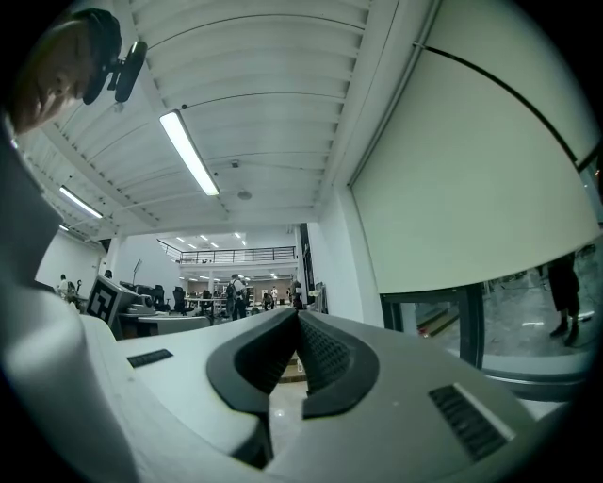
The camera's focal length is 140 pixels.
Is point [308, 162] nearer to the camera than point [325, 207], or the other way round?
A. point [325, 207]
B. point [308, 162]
B.
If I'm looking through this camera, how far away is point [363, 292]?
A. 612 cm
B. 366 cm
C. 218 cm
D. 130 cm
D.
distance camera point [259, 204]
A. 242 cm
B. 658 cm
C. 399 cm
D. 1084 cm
A.
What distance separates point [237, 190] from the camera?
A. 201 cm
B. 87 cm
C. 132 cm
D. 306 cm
A.
